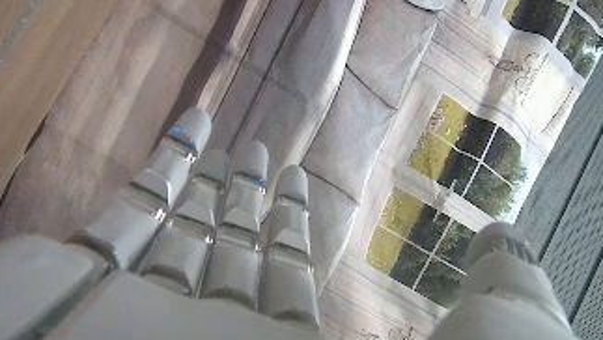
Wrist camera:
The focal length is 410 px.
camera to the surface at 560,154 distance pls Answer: About 1829mm.
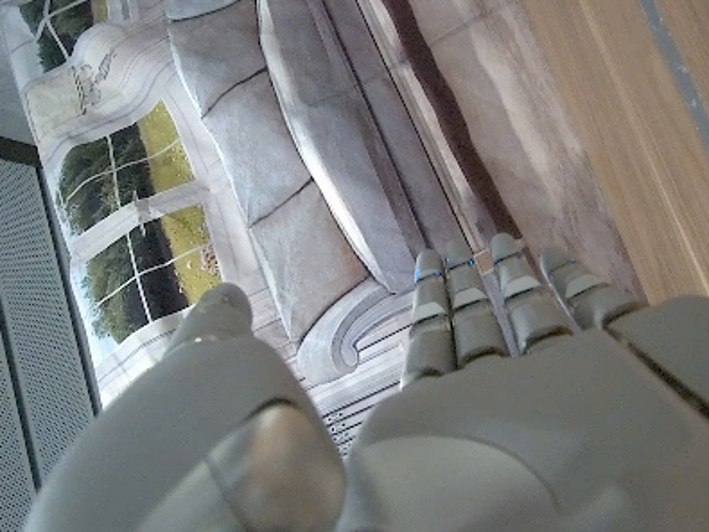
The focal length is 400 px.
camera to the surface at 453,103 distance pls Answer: About 563mm.
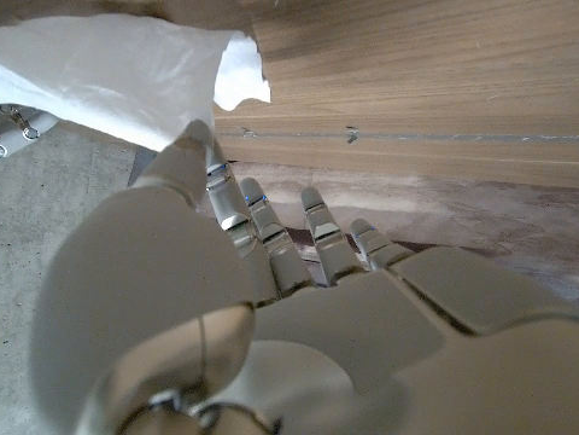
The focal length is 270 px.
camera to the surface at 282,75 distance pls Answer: About 234mm.
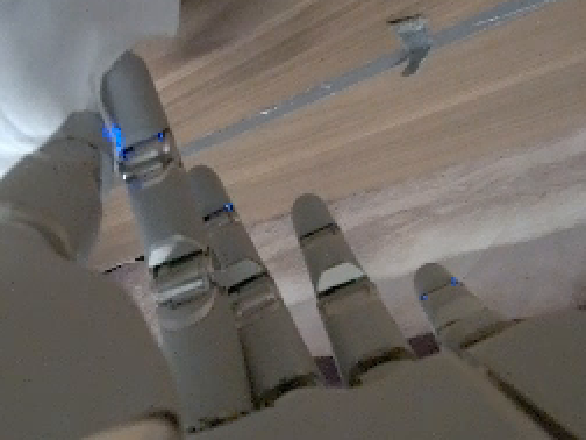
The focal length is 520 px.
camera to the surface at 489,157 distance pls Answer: About 499mm.
